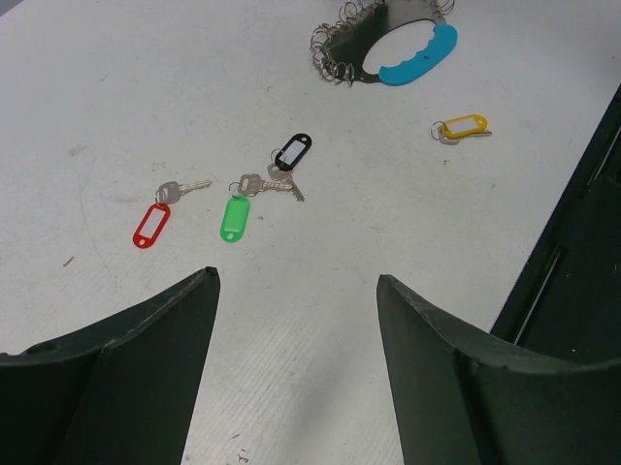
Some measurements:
- Where is the yellow tag located with respect to the camera? Answer as x, y, z in metres, with axes x right, y down, z forward.
= (0.154, -0.111, 0.389)
- How far and in which direction is the blue segment from the gripper's fingertips? Give it as x, y, z in metres using camera axes x right, y down, z forward.
= (0.157, -0.236, 0.285)
